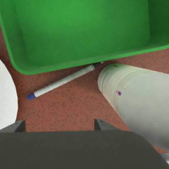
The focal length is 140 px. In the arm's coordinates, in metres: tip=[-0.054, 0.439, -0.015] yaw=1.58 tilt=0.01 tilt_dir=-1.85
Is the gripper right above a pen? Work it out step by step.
Pen: pixel (63, 81)
Spot straight below the gripper: (63, 100)
Offset right in the picture ~ 0.000 m
Offset up in the picture ~ 0.029 m
Picture right, in the arm's axes = (cos(yaw), sin(yaw)) = (cos(1.58), sin(1.58)) = (-0.009, 1.000)
Picture up, in the arm's axes = (-sin(yaw), cos(yaw)) = (-1.000, -0.009)
Move = offset right * picture right + offset up * picture up = 0.000 * (-0.009, 1.000) + 0.029 * (-1.000, -0.009) = (-0.029, 0.000) m
Goal = tip + move = (-0.054, 0.439) + (-0.029, 0.000) = (-0.083, 0.439) m
Length of the move = sqrt((-0.029)**2 + 0.000**2) = 0.029 m
Lined up (within 0.02 m)? 0.029 >= 0.02, so no
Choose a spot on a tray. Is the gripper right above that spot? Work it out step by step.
Tray: pixel (85, 30)
Spot straight below the gripper: (63, 100)
Offset right in the picture ~ 0.028 m
Offset up in the picture ~ 0.090 m
Picture right, in the arm's axes = (cos(yaw), sin(yaw)) = (cos(1.58), sin(1.58)) = (-0.009, 1.000)
Picture up, in the arm's axes = (-sin(yaw), cos(yaw)) = (-1.000, -0.009)
Move = offset right * picture right + offset up * picture up = 0.028 * (-0.009, 1.000) + 0.090 * (-1.000, -0.009) = (-0.090, 0.027) m
Goal = tip + move = (-0.054, 0.439) + (-0.090, 0.027) = (-0.144, 0.466) m
Length of the move = sqrt((-0.090)**2 + 0.027**2) = 0.094 m
Lined up (within 0.02 m)? 0.094 >= 0.02, so no
